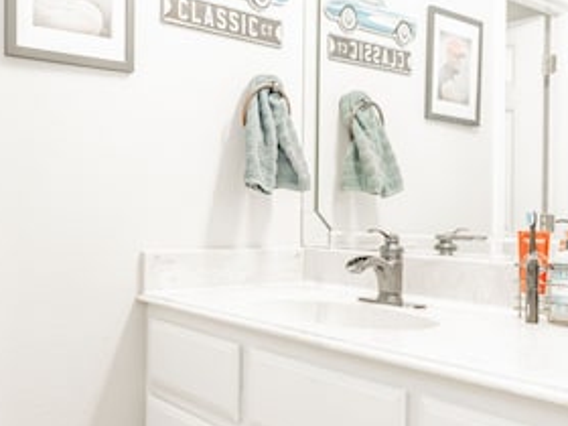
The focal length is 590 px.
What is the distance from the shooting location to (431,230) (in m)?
1.65

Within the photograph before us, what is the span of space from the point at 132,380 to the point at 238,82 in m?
0.85

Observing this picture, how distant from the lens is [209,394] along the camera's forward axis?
4.03 feet

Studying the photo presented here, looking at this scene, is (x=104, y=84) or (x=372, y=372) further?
(x=104, y=84)

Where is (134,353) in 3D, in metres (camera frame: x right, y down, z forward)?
(-0.38, 0.35, 1.43)

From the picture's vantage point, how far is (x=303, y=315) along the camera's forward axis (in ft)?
4.95

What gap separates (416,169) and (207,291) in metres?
0.65

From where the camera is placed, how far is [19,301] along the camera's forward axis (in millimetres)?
1216

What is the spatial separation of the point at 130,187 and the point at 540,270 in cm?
88

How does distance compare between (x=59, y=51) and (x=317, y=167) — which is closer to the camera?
(x=59, y=51)

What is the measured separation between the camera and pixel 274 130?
5.40ft

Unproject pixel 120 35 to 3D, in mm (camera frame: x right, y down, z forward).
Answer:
(-396, -427, 1374)

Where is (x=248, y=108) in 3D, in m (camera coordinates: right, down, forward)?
(-0.11, -0.28, 1.63)

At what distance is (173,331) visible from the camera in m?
1.34

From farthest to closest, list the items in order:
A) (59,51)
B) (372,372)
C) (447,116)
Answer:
(447,116) → (59,51) → (372,372)

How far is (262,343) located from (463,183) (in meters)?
0.75

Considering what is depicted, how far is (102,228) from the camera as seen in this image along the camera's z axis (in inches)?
53.7

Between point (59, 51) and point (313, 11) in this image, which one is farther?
point (313, 11)

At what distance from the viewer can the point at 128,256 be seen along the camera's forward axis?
1.42 metres

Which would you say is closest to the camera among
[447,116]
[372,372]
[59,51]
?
[372,372]

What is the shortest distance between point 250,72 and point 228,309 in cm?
75

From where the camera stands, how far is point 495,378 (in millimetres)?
813

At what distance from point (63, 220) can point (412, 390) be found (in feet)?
2.69
